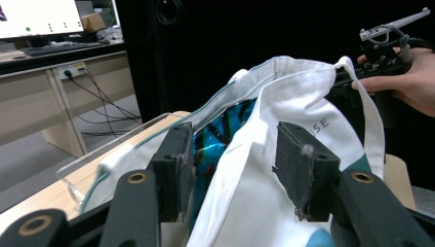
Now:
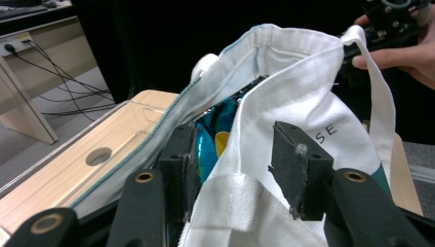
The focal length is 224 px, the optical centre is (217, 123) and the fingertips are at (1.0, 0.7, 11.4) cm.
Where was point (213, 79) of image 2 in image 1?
[243, 85]
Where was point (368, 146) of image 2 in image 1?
[353, 138]
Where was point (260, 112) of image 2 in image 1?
[273, 102]
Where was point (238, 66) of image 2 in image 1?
[261, 83]
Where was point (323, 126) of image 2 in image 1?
[319, 118]
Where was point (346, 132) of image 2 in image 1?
[336, 125]
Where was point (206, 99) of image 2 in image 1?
[237, 99]
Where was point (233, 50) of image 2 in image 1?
[258, 70]
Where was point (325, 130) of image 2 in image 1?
[320, 122]
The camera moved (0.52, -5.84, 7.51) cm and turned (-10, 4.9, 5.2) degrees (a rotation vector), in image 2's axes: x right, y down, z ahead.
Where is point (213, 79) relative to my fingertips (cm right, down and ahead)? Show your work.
Match in image 1: (243, 85)
Lens distortion: small
With the camera's turn undone = (243, 85) rotated by (10, -4.9, -5.2) degrees = (219, 42)
Parallax in y = 42 - 79 = -37 px
Pixels from centre = 42 - 123 = -81 px
Depth = (focal length * move down - pixels from centre * move ahead) / parallax = (224 * (-5.84) - (-81) * 7.51) / (-37) = (-1308.16 - (-608.31)) / (-37) = -699.85 / (-37) = 18.9 cm
Right of the camera = (x - centre x) * depth / focal length = (213 - 217) * 18.9 / 224 = -0.3 cm
Down from the camera = (y - centre y) * depth / focal length = (79 - 123) * 18.9 / 224 = -3.7 cm
Offset = (right, down, depth) - fingertips = (-0.3, -3.7, 18.9) - (1.0, 0.7, 11.4) = (-1.3, -4.4, 7.5) cm
Between the fingers? no
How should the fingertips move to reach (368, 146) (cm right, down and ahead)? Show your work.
Match in image 1: (353, 138)
Lens distortion: small
With the camera's turn undone = (353, 138) rotated by (10, -4.9, -5.2) degrees = (328, 88)
Parallax in y = 88 - 146 = -58 px
Pixels from centre = 88 - 123 = -35 px
Depth = (focal length * move down - pixels from centre * move ahead) / parallax = (224 * (-5.84) - (-35) * 7.51) / (-58) = (-1308.16 - (-262.85)) / (-58) = -1045.31 / (-58) = 18.0 cm
Right of the camera: about 12.3 cm
Down from the camera: about 1.9 cm
Offset = (right, down, depth) - fingertips = (12.3, 1.9, 18.0) - (1.0, 0.7, 11.4) = (11.3, 1.2, 6.6) cm
Between the fingers? no
